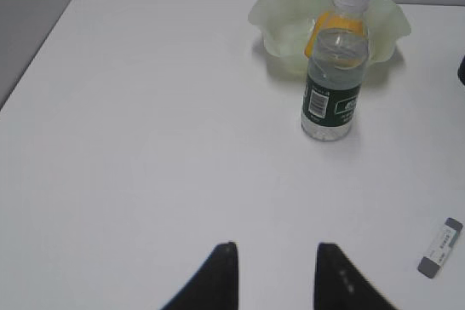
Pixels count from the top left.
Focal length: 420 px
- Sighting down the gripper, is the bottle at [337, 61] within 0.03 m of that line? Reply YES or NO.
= NO
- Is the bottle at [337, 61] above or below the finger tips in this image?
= above
